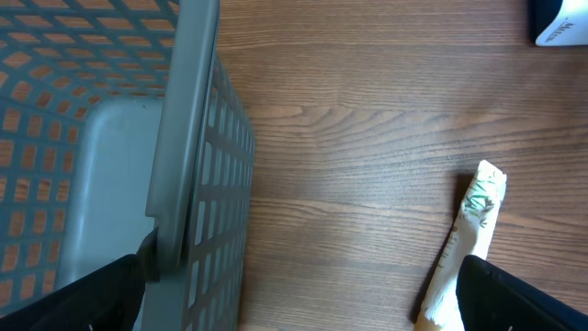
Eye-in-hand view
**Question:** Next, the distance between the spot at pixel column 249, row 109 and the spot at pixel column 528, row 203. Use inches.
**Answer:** Approximately 14.3 inches.

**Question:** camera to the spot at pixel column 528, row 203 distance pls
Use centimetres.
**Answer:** Approximately 35.3 centimetres.

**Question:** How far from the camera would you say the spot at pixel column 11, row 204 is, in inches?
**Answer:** Approximately 11.3 inches.

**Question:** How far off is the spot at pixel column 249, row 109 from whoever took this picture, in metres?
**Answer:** Approximately 0.398 metres.

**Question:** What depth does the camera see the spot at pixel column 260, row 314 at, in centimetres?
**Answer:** Approximately 37.0 centimetres.

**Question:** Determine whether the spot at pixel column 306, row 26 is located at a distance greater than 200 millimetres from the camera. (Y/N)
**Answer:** Y.

